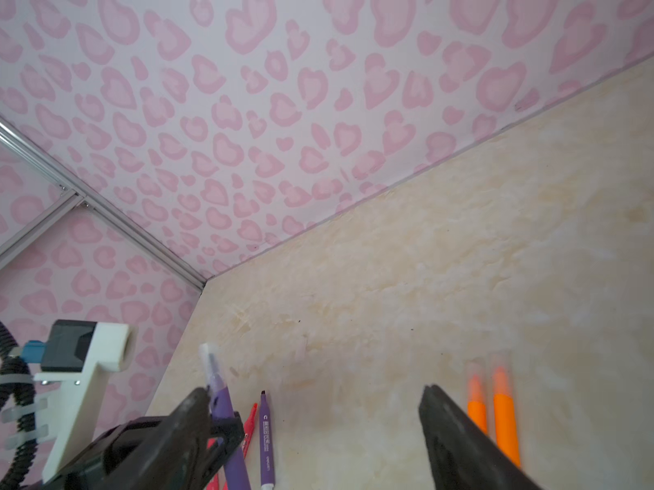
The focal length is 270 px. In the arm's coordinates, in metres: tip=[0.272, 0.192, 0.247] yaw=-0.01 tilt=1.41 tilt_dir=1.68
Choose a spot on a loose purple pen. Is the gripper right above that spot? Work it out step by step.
Loose purple pen: at (266, 437)
Going straight down, the gripper lands: below the picture
Offset right in the picture ≈ -0.243 m
Offset up in the picture ≈ 0.101 m
Picture right, in the arm's axes = (cos(yaw), sin(yaw)) = (cos(-0.01), sin(-0.01)) = (1.000, -0.010)
Picture up, in the arm's axes = (-sin(yaw), cos(yaw)) = (0.010, 1.000)
Move = offset right × picture right + offset up × picture up = -0.243 × (1.000, -0.010) + 0.101 × (0.010, 1.000) = (-0.242, 0.103) m
Target = tip + move = (0.272, 0.192) + (-0.242, 0.103) = (0.030, 0.295) m
Length of the move = √((-0.242)² + 0.103²) = 0.263 m
Lined up (within 0.02 m)? 0.263 ≥ 0.02, so no
